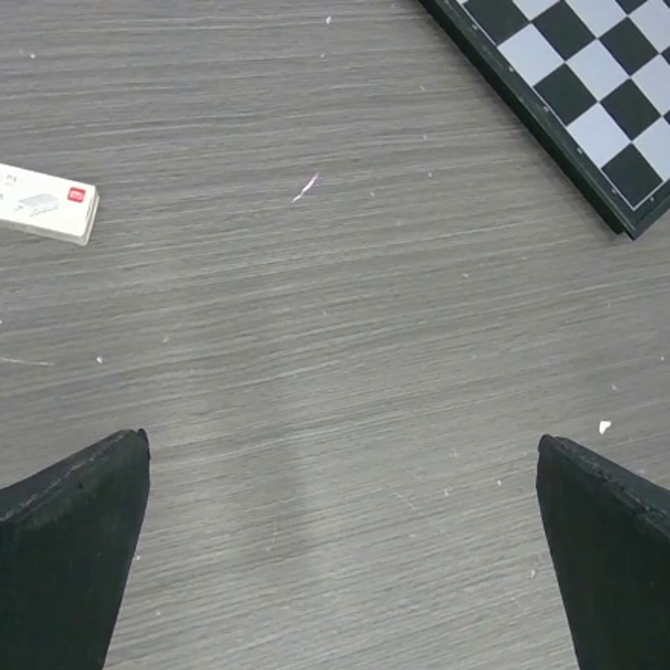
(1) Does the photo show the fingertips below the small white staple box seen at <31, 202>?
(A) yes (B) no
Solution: (A)
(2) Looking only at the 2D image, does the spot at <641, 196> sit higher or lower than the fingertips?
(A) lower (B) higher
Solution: (B)
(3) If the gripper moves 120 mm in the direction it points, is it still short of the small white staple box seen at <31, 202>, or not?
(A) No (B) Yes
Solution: (B)
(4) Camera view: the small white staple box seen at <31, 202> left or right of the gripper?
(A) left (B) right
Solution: (A)
